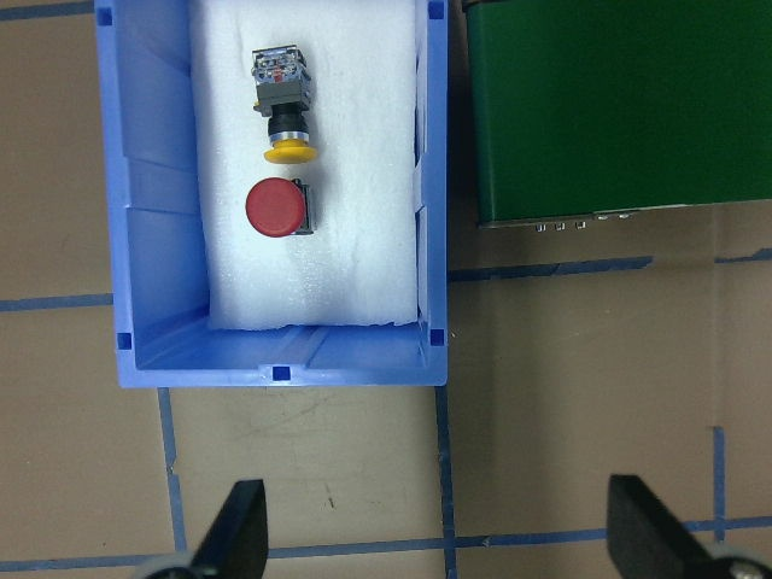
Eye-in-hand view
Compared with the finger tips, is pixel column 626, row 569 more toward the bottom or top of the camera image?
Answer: Bottom.
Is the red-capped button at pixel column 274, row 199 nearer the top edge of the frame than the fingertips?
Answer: Yes.
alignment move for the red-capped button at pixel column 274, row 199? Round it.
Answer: 9 cm left / 9 cm up.
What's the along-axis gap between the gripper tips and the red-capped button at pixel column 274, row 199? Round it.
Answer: 21 cm.
